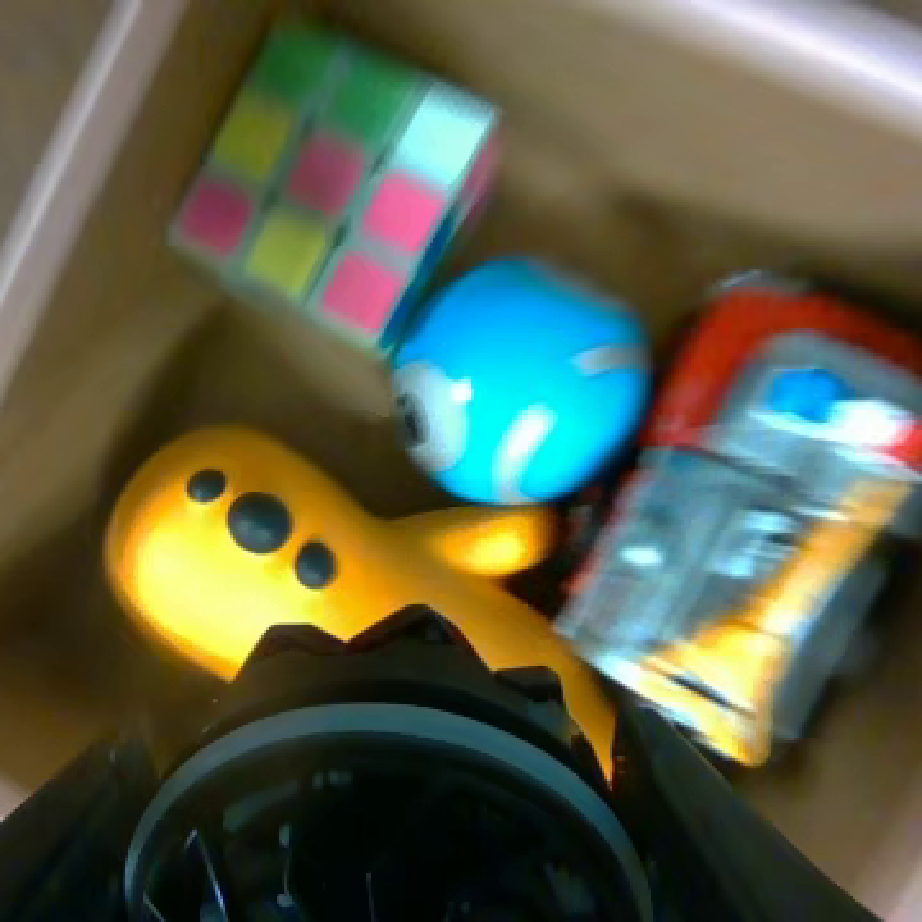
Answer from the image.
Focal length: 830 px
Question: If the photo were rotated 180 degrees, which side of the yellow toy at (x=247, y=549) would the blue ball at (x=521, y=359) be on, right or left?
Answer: Left

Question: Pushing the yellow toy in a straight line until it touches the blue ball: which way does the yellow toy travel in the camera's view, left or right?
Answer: Right

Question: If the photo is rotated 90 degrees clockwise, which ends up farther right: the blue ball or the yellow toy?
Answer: The blue ball

